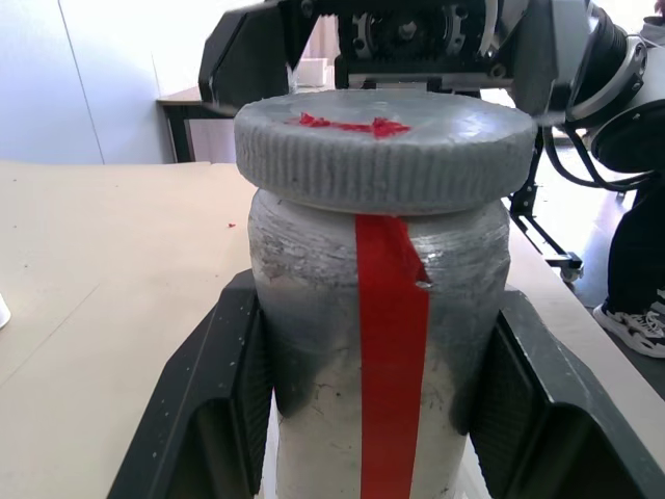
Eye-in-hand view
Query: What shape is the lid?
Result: round and flat
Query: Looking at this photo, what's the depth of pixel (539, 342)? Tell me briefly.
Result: The camera is 0.065 metres from pixel (539, 342).
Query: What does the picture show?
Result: A black gripper holds a silver-grey container with a ribbed lid and a red stripe above a pale tabletop, with another robotic gripper behind the lid.
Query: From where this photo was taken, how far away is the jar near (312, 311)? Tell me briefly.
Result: Close to 0.063 metres.
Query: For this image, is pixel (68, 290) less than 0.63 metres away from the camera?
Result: yes
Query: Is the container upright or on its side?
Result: The container is upright.
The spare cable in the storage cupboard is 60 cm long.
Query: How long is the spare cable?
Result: The spare cable is 60 cm long.
